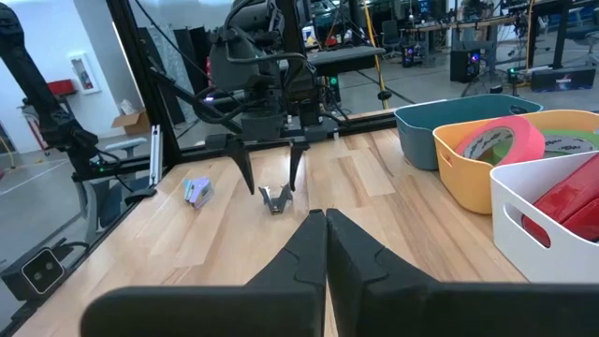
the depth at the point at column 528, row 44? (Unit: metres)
about 3.45 metres
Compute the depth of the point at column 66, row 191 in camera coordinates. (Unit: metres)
about 2.72 metres
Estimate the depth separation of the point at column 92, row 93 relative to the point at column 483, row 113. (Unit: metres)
about 3.22 metres
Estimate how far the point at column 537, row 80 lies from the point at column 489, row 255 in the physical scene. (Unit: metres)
about 4.06 metres
